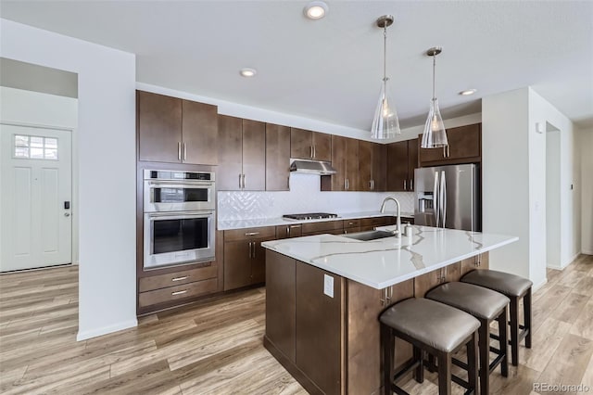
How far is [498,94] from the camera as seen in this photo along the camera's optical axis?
341 centimetres

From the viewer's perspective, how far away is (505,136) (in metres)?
3.36

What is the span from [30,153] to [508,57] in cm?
640

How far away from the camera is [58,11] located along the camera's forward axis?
1.90m

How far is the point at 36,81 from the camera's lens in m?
2.48

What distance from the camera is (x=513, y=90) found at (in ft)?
10.8

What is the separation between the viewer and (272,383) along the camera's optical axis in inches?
70.1

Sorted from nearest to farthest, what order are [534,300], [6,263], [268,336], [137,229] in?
[268,336] < [137,229] < [534,300] < [6,263]

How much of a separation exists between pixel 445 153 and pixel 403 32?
95.6 inches

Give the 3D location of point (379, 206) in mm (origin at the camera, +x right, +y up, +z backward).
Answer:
(1865, -198, -5914)

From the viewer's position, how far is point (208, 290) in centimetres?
307

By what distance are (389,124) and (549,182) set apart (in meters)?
4.15

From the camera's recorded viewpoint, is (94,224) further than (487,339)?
Yes

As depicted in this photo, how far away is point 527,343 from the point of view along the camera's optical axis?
7.08 feet

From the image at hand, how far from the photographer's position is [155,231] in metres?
2.70

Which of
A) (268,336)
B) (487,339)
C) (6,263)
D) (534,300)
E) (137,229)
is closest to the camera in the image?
(487,339)

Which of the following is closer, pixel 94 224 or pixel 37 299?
pixel 94 224

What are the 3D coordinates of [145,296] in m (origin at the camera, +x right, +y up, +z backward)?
(-1.54, -1.01, -2.69)

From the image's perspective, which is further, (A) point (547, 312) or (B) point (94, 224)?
(A) point (547, 312)

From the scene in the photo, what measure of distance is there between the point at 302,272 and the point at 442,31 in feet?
7.01

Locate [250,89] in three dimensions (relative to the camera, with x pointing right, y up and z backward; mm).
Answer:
(-579, 1362, -3318)

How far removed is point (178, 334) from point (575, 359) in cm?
325

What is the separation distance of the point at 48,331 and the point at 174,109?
2.41 metres
